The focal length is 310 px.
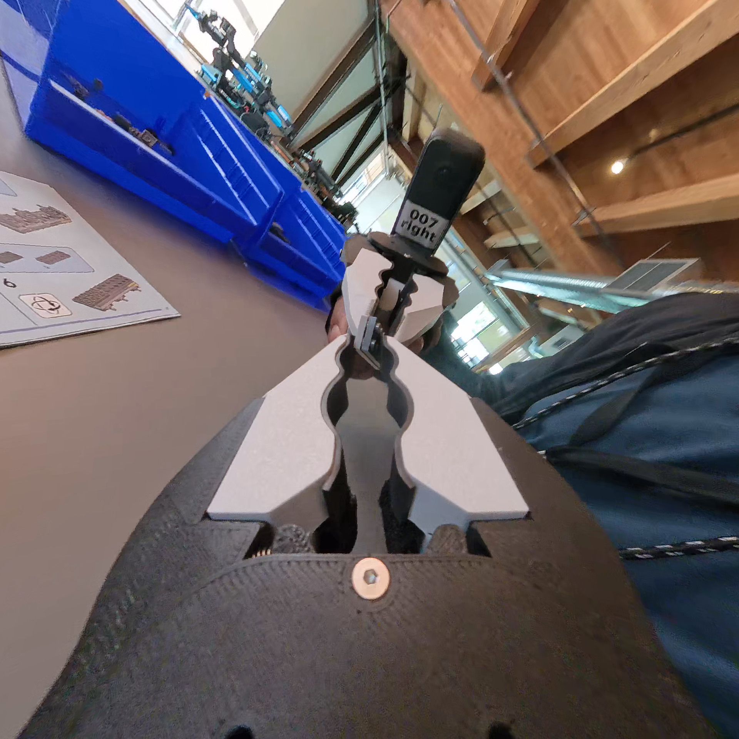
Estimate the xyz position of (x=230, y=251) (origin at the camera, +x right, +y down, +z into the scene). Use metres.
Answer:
(-0.185, -0.157, 0.413)

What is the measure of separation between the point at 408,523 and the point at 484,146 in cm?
533.1

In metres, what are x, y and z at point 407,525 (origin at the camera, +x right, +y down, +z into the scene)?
(0.033, 0.136, 0.269)

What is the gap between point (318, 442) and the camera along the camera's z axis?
0.080m

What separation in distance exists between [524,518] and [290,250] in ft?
1.483

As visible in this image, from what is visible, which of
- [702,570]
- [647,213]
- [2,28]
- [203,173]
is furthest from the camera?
[647,213]

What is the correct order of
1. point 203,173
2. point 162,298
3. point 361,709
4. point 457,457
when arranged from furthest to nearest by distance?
point 203,173 > point 162,298 > point 457,457 > point 361,709

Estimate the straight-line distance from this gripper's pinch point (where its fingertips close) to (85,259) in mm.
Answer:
209

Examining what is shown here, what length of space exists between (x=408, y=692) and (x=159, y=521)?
0.054 m

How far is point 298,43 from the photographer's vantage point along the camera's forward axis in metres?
3.741

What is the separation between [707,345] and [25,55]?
1.854 ft

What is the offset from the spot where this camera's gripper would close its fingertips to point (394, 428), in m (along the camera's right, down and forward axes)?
(0.037, 0.103, 0.306)

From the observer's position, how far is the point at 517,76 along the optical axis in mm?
3780

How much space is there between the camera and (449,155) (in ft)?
0.714

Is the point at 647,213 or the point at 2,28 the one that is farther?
the point at 647,213

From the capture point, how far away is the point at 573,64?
3088mm

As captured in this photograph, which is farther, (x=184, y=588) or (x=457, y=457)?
(x=457, y=457)

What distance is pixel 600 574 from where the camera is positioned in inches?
2.14

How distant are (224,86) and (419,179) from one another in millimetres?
2395

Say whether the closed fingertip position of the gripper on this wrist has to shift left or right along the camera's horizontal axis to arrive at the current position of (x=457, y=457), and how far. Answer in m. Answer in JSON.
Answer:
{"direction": "right", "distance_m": 0.021}

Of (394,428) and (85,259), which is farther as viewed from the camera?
(394,428)

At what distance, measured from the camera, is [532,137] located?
4.238m

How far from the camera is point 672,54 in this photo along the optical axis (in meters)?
2.086

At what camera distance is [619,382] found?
9.61 inches

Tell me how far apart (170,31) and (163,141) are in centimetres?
362.6

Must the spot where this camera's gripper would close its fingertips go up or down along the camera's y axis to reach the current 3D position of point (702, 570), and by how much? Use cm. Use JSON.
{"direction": "down", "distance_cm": 10.8}

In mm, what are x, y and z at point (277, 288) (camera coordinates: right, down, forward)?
(-136, -121, 459)
